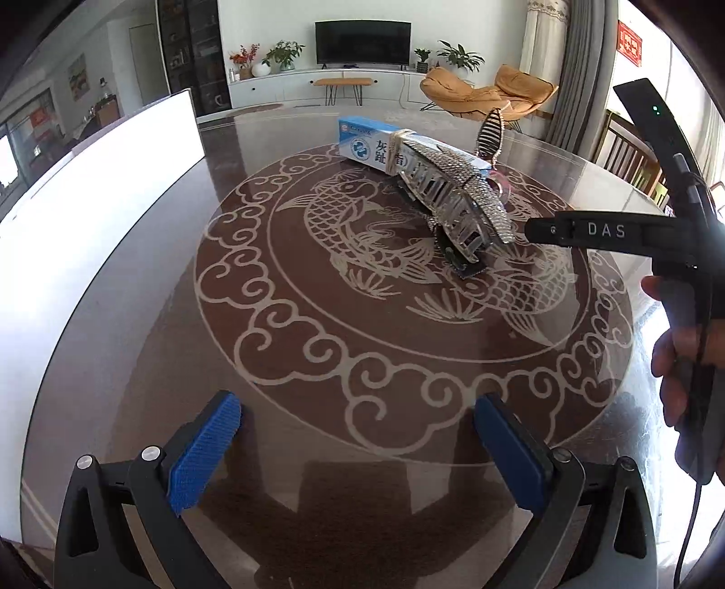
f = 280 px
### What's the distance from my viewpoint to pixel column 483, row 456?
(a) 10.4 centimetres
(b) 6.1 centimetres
a

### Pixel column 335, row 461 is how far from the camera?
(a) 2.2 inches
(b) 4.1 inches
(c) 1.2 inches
b

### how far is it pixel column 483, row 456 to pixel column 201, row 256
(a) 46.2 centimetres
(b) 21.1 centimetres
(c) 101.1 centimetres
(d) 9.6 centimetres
b

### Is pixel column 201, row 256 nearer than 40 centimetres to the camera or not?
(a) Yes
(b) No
a

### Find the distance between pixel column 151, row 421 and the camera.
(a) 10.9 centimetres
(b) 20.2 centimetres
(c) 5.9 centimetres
a

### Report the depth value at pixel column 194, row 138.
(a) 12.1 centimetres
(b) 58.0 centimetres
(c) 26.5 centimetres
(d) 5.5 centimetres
c

